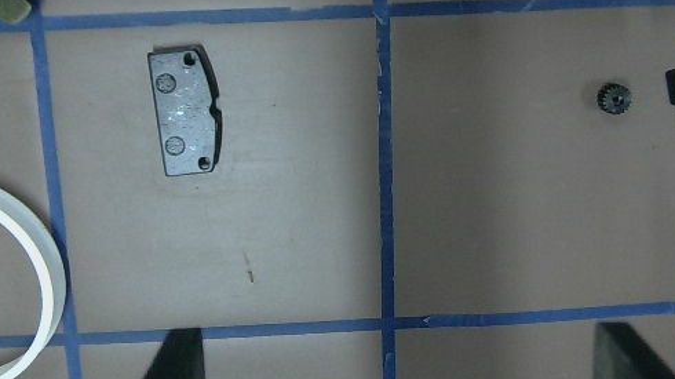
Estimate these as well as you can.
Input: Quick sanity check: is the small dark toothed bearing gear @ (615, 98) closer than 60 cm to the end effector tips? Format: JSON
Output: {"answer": true}
